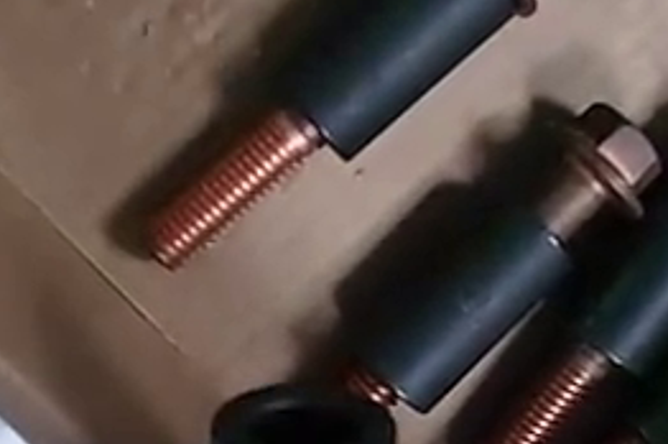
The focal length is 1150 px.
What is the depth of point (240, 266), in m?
0.18
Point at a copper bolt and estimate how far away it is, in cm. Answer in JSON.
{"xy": [284, 139], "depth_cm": 17.1}
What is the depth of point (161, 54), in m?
0.17
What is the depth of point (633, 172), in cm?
17.2
